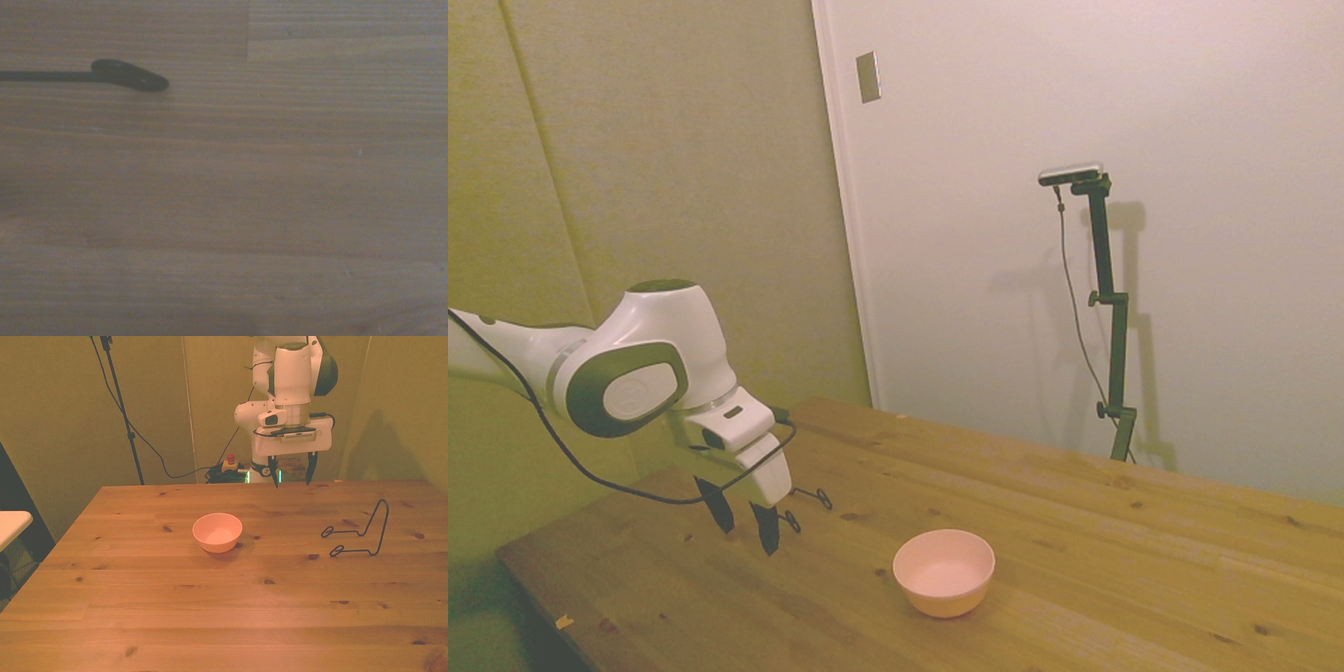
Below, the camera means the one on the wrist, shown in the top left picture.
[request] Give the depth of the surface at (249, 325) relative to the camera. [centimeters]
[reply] approximately 25.3 cm
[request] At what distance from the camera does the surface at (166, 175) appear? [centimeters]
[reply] approximately 26.4 cm
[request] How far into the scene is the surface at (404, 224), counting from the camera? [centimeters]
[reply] approximately 25.7 cm
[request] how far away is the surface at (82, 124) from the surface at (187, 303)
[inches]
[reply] approximately 4.1 in
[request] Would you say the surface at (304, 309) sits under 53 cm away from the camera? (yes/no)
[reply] yes
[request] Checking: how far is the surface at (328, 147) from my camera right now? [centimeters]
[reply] approximately 26.3 cm
